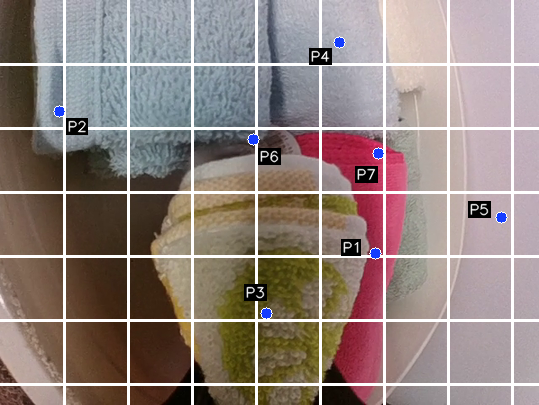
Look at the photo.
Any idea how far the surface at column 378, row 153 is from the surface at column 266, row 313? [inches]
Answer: Just about 3.6 inches.
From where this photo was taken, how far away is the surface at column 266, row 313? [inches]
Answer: That's 2.4 inches.
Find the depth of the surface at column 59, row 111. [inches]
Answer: Maybe 2.1 inches.
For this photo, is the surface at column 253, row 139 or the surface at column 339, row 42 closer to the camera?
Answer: That's the surface at column 253, row 139.
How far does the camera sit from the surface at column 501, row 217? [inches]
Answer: Close to 7.4 inches.
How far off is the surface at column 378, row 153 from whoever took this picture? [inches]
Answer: Approximately 4.7 inches.
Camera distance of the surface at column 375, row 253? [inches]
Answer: It's roughly 4.8 inches from the lens.
